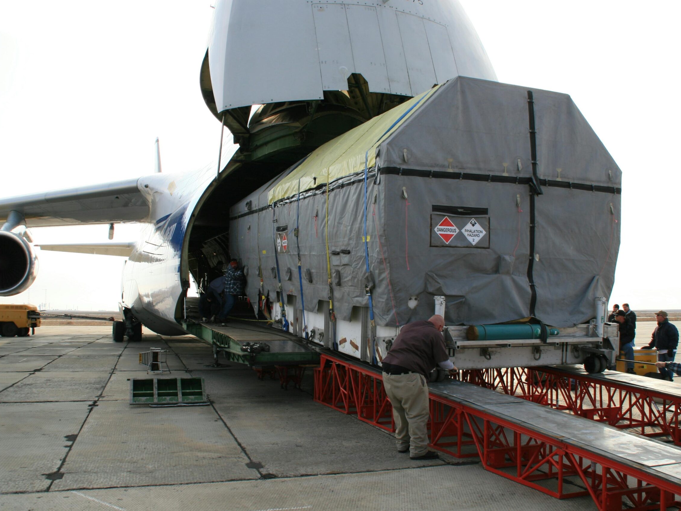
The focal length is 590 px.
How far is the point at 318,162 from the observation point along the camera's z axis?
27.5 feet

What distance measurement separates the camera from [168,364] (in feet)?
43.0

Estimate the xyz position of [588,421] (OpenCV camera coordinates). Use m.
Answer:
(2.09, 1.40, 4.98)

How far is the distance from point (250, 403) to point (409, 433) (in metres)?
3.29

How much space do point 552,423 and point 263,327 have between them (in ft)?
21.5

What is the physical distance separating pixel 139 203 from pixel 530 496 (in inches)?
563

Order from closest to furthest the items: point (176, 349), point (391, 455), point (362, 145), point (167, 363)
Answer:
point (391, 455), point (362, 145), point (167, 363), point (176, 349)

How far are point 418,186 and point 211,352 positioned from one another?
37.2 ft

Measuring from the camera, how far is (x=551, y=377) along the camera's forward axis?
24.4ft

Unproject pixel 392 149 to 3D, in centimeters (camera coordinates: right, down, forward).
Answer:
(53, -108, 606)

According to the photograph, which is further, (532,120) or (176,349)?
(176,349)

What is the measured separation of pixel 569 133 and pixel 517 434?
3.72 metres

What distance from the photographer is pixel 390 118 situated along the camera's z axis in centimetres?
702

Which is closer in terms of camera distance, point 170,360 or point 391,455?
point 391,455

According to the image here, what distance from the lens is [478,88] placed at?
6.56m

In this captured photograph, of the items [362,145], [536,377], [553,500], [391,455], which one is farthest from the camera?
[536,377]

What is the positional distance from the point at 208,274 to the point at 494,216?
466 inches

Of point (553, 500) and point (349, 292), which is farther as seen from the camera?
point (349, 292)

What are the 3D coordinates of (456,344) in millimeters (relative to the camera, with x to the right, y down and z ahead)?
(1193, 914, 6083)

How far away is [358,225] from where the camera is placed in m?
6.65

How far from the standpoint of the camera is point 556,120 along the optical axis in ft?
22.5

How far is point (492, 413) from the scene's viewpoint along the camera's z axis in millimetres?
4992

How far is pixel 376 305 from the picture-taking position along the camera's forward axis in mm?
6450
